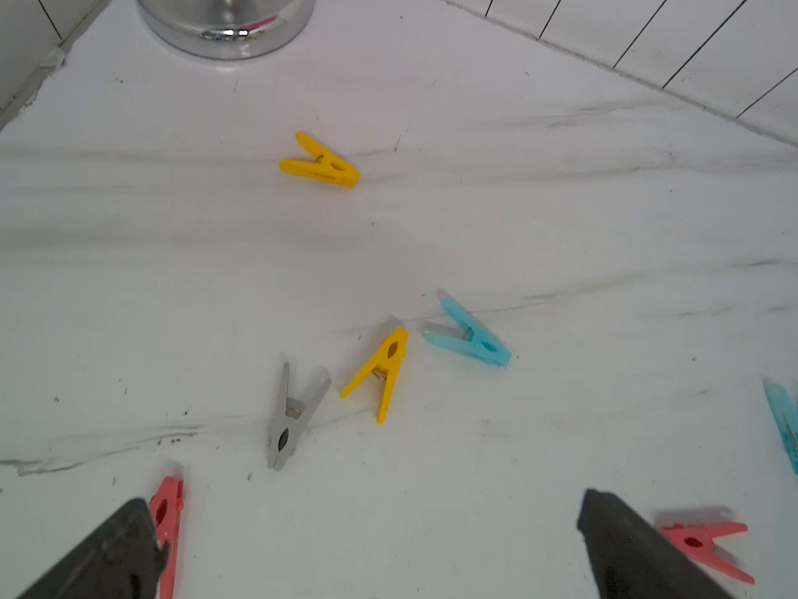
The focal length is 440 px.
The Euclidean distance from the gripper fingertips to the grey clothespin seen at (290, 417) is 16.8 centimetres.
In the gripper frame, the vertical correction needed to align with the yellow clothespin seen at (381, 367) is 8.9 centimetres down.
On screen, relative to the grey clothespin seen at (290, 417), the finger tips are lower.
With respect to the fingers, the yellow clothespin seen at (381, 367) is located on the right.
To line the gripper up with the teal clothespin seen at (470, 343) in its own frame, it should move 7.6 centimetres to the right and 8.4 centimetres down.
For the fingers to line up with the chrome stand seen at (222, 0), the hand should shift 10.6 centimetres to the left.
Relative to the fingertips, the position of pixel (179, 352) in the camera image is higher.
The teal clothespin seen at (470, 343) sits 20.5 centimetres from the gripper's fingertips.
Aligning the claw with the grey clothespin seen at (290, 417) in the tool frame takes 3.7 centimetres to the left and 10.2 centimetres down.
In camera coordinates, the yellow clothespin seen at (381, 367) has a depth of 27.2 centimetres.
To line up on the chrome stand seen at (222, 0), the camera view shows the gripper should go up.
